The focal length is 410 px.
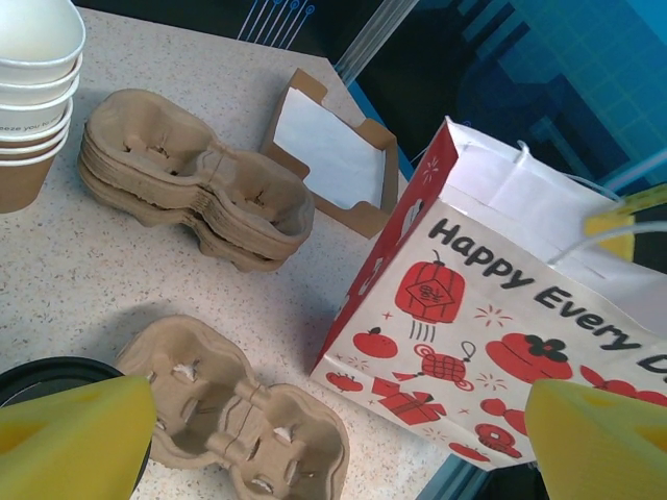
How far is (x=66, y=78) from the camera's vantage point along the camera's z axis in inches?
9.51

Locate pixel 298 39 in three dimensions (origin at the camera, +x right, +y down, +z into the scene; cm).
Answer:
(-6.5, -39.4, 75.6)

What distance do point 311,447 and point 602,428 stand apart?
358mm

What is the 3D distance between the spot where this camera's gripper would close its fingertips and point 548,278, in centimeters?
18.1

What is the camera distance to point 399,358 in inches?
13.19

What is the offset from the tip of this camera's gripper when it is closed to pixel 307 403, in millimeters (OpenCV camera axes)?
(-24, 105, 272)

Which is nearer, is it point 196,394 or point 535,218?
point 535,218

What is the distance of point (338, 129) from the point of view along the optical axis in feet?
2.216

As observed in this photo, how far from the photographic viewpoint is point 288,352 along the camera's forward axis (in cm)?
43.2

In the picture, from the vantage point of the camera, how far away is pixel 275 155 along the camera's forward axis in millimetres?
514

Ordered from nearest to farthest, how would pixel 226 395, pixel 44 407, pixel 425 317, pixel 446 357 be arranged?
pixel 44 407, pixel 425 317, pixel 446 357, pixel 226 395

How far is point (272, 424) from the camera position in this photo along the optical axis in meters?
0.377

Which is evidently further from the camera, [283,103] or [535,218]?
[283,103]

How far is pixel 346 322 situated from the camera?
0.333m

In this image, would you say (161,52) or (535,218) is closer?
(535,218)

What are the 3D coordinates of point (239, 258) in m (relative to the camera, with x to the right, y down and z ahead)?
(-0.091, 0.009, 0.391)

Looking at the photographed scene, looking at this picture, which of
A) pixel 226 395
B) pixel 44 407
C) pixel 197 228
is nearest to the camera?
pixel 44 407

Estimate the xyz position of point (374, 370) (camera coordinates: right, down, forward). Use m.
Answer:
(0.037, 0.107, 0.359)

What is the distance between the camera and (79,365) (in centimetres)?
21.2

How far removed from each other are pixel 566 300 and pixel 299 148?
0.439 m

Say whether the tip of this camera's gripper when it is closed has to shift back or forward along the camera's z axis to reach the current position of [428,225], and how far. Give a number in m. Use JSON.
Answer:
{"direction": "forward", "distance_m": 0.145}

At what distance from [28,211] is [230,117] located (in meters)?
0.295

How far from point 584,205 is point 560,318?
11.2cm

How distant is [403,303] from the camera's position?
289 millimetres

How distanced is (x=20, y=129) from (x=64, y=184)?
13.9 centimetres

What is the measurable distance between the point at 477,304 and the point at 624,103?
536mm

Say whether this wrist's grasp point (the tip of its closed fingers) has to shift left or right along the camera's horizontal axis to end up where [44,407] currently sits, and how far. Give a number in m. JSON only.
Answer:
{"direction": "left", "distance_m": 0.054}
